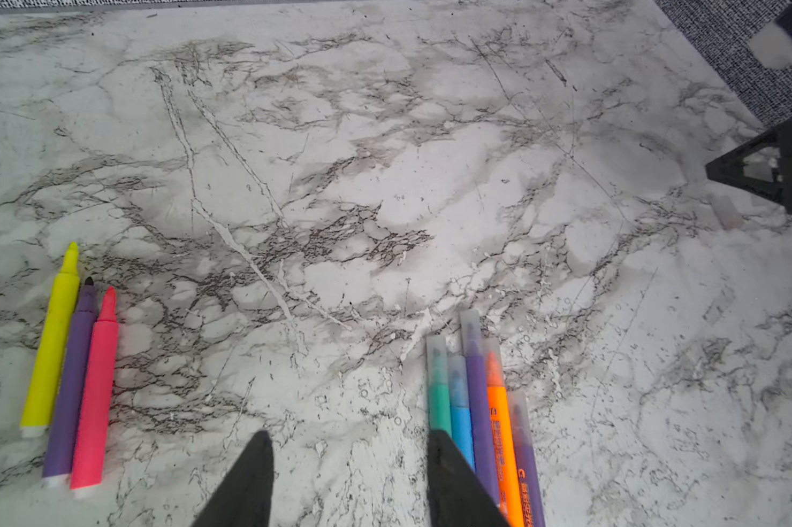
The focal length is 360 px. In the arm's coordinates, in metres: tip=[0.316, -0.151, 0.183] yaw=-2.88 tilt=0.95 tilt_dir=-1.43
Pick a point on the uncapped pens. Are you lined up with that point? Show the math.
Uncapped pens: at (71, 378)
Where the gripper would land, going straight down: (304, 440)
Offset right in the image ≈ -0.152 m
Offset up in the image ≈ 0.035 m
Image right, in the arm's axes = (cos(yaw), sin(yaw)) = (cos(-2.88), sin(-2.88)) = (-0.966, -0.259)
Image up, in the arm's axes = (-sin(yaw), cos(yaw)) = (0.259, -0.966)
Move = offset right * image right + offset up * image up = -0.152 * (-0.966, -0.259) + 0.035 * (0.259, -0.966) = (0.156, 0.006) m
Goal = tip + move = (0.316, -0.151) + (0.156, 0.006) = (0.472, -0.145) m
Length of the move = sqrt(0.156^2 + 0.006^2) = 0.156 m
Lined up (within 0.02 m)? 0.156 >= 0.02, so no
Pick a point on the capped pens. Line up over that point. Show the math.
Capped pens: at (482, 417)
Where the gripper would land, going straight down: (304, 440)
Offset right in the image ≈ 0.130 m
Offset up in the image ≈ 0.015 m
Image right, in the arm's axes = (cos(yaw), sin(yaw)) = (cos(-2.88), sin(-2.88)) = (-0.966, -0.259)
Image up, in the arm's axes = (-sin(yaw), cos(yaw)) = (0.259, -0.966)
Move = offset right * image right + offset up * image up = 0.130 * (-0.966, -0.259) + 0.015 * (0.259, -0.966) = (-0.122, -0.048) m
Goal = tip + move = (0.316, -0.151) + (-0.122, -0.048) = (0.194, -0.199) m
Length of the move = sqrt((-0.122)^2 + (-0.048)^2) = 0.131 m
Lined up to begin with (within 0.02 m)? 0.131 >= 0.02, so no
